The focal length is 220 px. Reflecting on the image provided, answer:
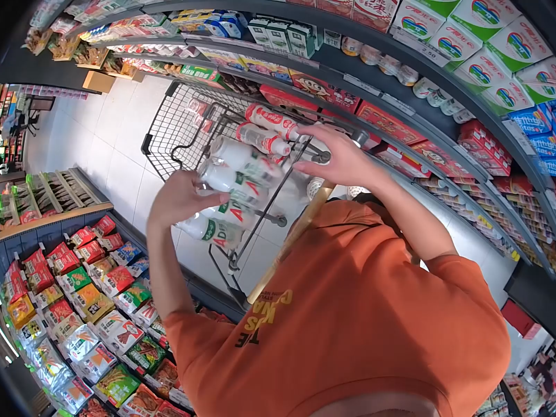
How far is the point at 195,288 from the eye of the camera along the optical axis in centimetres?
154.7

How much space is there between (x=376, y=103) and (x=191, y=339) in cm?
74.8

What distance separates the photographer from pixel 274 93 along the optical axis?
3.024 ft

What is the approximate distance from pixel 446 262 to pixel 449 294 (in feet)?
0.41

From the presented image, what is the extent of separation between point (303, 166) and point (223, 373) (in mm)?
312

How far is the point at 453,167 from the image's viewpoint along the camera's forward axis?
634 millimetres

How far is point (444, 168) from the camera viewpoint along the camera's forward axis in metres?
0.70

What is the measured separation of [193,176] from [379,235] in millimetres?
356

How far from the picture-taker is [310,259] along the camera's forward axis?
0.36m

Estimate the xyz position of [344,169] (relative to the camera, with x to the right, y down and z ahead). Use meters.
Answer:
(0.101, -0.060, 0.314)

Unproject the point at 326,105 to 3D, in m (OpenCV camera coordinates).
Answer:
(0.204, -0.444, 0.835)

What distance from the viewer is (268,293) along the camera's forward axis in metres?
0.33

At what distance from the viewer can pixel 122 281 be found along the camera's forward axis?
4.029 ft

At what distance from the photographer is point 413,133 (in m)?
0.61

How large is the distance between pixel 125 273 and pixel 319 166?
1725 millimetres

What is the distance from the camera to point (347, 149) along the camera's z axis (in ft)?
1.01

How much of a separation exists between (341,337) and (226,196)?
0.28 meters

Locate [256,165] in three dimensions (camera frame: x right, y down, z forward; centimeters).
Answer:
(-3.7, -7.4, 36.6)
